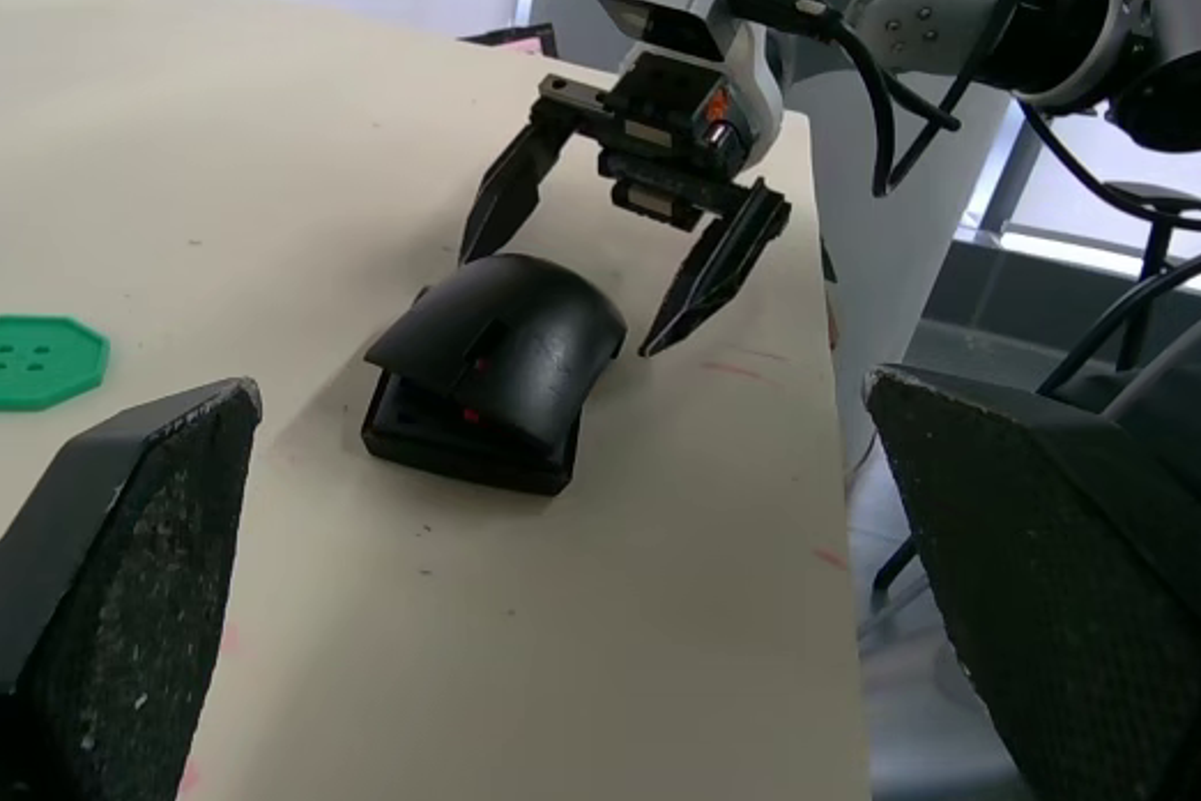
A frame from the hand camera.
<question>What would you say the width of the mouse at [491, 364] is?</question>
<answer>About 2.4 in.</answer>
